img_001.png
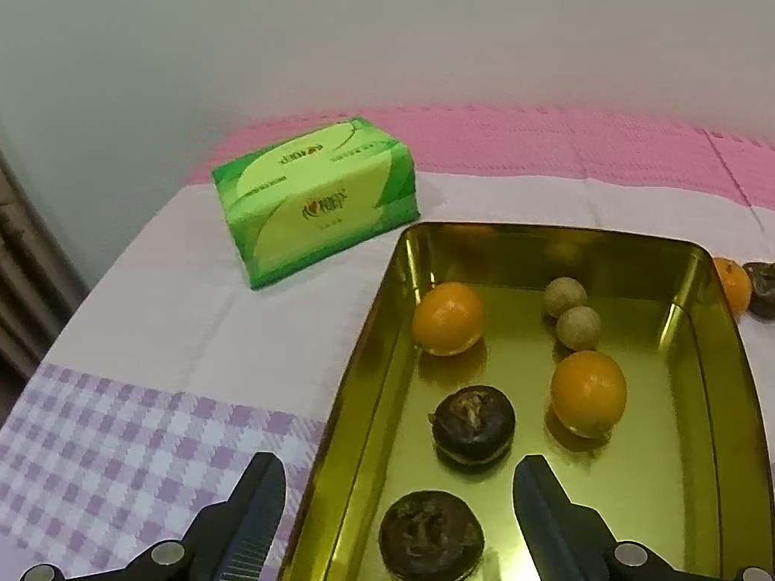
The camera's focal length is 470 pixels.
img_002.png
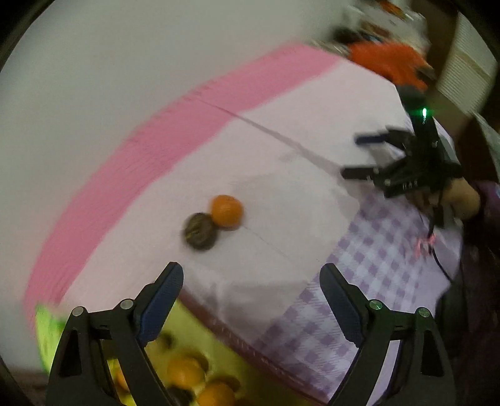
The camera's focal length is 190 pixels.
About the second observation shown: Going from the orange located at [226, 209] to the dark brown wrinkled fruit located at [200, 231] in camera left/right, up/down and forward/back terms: 30 millimeters to the left, 25 millimeters down and 2 millimeters forward.
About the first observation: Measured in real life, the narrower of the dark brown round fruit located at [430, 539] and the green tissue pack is the dark brown round fruit.
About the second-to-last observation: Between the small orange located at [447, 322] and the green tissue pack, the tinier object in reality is the small orange.
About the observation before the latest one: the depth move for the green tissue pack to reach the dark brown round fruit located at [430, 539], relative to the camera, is closer
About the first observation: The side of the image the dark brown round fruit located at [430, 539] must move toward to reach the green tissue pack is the left.
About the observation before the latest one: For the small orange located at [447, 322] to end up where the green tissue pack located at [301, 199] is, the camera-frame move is 86 millimeters to the left, 81 millimeters up and 53 millimeters forward.
